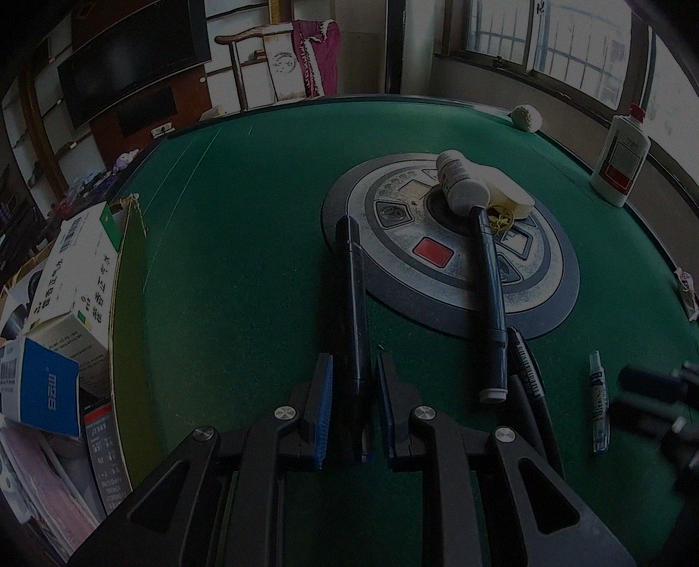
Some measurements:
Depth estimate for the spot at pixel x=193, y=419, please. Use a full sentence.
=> From the lens, the spot at pixel x=193, y=419 is about 4.3 inches away.
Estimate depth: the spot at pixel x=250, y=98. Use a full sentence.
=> Judging by eye, the spot at pixel x=250, y=98 is 29.3 inches from the camera.
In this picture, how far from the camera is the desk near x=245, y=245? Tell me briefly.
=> The scene depth at the desk near x=245, y=245 is 7.1 inches.
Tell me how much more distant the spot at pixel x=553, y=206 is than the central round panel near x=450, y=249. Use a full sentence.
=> Compared with the central round panel near x=450, y=249, the spot at pixel x=553, y=206 is farther from the lens by 1.8 inches.
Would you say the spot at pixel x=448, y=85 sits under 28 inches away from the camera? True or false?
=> false
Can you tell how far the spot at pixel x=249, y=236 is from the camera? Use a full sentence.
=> The distance from the camera to the spot at pixel x=249, y=236 is 7.3 inches.
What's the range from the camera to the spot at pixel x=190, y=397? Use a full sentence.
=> From the viewpoint of this photo, the spot at pixel x=190, y=397 is 4.6 inches away.
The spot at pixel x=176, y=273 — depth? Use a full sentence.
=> The spot at pixel x=176, y=273 appears at a camera distance of 6.6 inches.
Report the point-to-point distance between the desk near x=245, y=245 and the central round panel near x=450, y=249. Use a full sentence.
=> Taking depth into account, the desk near x=245, y=245 and the central round panel near x=450, y=249 are 5.7 inches apart.
